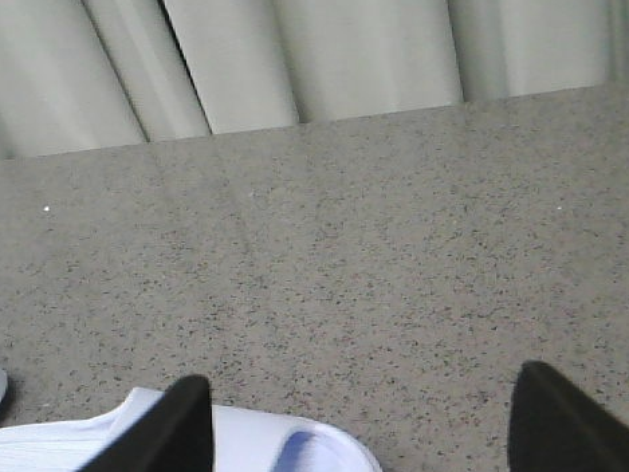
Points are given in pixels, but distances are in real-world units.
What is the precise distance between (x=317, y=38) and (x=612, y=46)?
276 millimetres

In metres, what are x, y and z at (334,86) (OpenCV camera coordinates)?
(0.021, -0.152, 0.667)

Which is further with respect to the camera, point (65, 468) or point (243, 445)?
point (65, 468)

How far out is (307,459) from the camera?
309mm

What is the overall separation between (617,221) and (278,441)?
27.1 cm

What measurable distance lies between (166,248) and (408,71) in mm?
280

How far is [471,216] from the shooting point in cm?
46.5

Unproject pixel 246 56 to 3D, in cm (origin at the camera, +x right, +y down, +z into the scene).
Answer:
(-6.6, -17.3, 64.3)

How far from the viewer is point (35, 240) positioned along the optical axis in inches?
23.27

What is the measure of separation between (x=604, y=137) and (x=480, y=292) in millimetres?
208

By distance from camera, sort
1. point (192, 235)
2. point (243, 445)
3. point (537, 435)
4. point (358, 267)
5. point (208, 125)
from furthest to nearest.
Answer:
point (208, 125), point (192, 235), point (358, 267), point (243, 445), point (537, 435)

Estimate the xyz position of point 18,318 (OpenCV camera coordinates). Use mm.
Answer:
(-213, 60, 495)

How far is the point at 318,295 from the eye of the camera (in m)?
0.434

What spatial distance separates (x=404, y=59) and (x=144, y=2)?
0.249 m

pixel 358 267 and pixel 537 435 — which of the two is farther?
pixel 358 267

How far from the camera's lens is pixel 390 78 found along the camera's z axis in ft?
2.065

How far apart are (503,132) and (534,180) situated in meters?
0.087

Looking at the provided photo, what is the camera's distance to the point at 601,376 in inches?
12.77

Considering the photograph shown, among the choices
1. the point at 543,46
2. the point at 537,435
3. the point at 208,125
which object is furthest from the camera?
the point at 208,125

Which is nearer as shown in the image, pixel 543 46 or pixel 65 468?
pixel 65 468

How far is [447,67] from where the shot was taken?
615 millimetres

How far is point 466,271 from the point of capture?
41.7cm

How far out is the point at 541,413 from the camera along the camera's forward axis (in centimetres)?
9.6
